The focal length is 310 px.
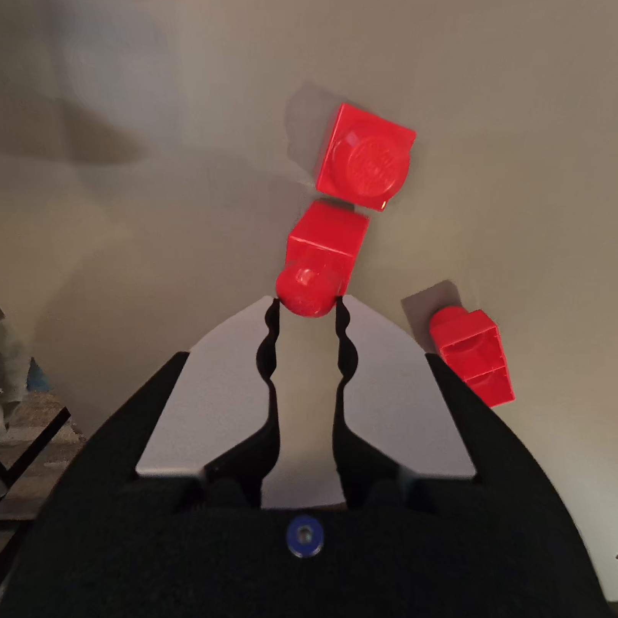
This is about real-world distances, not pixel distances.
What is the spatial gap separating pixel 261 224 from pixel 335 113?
6.5cm

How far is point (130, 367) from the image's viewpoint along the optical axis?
0.23 metres

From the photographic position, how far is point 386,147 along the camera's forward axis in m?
0.10

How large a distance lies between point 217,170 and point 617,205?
21.7cm

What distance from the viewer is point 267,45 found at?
0.14m

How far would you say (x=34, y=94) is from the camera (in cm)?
14.5

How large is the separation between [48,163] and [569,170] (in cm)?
26.6

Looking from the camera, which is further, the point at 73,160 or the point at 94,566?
the point at 73,160

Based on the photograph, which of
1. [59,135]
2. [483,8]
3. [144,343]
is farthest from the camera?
[144,343]

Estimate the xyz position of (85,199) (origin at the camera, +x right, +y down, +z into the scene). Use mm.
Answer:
(-119, -58, 168)

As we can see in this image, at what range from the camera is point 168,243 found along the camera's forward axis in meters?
0.18

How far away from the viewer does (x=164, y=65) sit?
14.1 centimetres

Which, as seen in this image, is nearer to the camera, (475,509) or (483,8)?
(475,509)

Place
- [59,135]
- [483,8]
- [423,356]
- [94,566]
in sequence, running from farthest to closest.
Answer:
[59,135]
[483,8]
[423,356]
[94,566]

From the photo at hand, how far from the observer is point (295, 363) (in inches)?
8.87

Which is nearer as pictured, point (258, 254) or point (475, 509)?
point (475, 509)

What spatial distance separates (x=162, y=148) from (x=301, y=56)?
3.05 inches

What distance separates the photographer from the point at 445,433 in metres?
0.07

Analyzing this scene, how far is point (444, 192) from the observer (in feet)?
0.55

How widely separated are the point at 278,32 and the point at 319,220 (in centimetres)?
7.8

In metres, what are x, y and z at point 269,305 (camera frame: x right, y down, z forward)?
(-0.015, -0.001, 0.116)

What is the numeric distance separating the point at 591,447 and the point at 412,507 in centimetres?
33.0

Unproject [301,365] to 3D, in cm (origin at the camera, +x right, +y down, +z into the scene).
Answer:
(-0.6, 4.3, 22.7)
